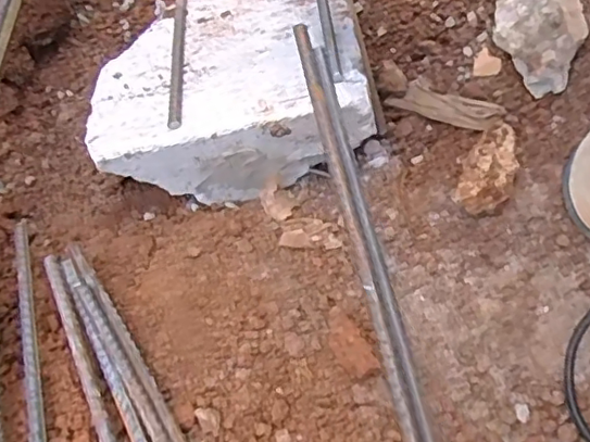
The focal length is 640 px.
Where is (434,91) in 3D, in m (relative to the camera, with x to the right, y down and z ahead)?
(0.137, -0.128, 0.616)

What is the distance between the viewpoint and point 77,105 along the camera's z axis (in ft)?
2.184

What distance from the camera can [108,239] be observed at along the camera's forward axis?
22.39 inches

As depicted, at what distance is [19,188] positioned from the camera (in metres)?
0.633

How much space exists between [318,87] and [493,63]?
0.944 feet

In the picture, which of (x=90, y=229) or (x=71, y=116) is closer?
(x=90, y=229)

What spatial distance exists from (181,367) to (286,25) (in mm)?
302

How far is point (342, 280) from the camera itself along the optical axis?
20.63 inches

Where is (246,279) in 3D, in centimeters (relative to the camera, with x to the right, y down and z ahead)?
(-3.9, 4.4, 52.2)

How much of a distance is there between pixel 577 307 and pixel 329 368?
0.198 metres

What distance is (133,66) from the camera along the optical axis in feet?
1.876

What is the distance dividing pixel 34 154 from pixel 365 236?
1.396ft

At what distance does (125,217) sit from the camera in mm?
596

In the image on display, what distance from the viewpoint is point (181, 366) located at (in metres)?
0.480

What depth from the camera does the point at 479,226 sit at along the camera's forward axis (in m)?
0.553

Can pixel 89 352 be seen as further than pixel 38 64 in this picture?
No

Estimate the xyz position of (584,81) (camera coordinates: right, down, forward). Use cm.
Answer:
(26.3, -12.8, 56.8)

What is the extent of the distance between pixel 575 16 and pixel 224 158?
35.6cm

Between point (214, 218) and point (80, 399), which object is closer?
point (80, 399)

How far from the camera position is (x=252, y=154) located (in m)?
0.529

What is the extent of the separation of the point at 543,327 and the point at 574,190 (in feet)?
0.361

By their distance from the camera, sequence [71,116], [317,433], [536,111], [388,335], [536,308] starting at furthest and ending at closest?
1. [71,116]
2. [536,111]
3. [536,308]
4. [317,433]
5. [388,335]

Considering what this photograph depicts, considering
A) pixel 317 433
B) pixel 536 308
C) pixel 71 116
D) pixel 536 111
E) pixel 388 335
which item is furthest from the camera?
pixel 71 116
